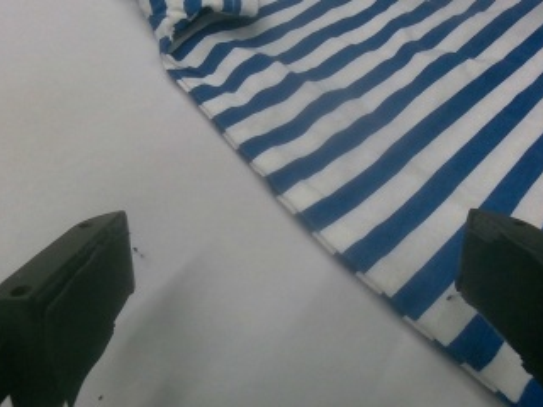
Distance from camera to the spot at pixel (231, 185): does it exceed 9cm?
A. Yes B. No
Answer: A
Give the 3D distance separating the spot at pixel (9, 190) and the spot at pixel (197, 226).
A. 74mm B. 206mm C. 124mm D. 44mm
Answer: A
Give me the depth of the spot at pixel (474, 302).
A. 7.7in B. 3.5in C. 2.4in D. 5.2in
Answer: B
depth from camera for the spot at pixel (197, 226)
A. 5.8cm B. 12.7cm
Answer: B
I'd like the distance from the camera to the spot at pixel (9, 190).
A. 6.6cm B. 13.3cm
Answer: B
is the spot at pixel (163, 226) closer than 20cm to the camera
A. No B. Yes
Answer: B
